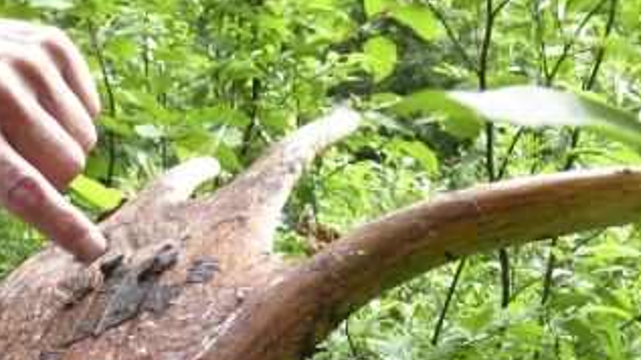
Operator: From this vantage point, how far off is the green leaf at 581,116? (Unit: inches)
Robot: 20.7
